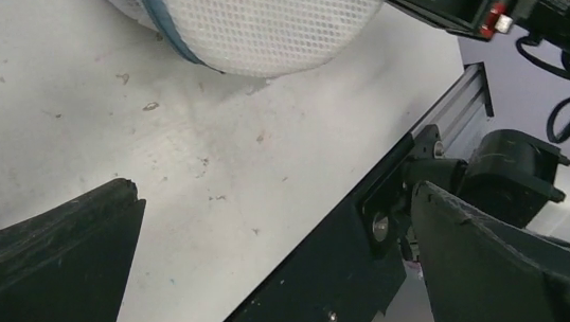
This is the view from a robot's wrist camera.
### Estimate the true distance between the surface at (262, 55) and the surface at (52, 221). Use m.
The distance is about 0.157 m.

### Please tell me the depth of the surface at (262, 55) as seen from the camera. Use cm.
23.9 cm from the camera.

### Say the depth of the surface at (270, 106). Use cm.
36.0 cm, roughly.

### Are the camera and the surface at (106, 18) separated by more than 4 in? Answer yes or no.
Yes

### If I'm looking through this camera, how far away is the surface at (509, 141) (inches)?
Roughly 16.8 in.

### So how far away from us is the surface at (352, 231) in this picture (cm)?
It's 44.1 cm away.

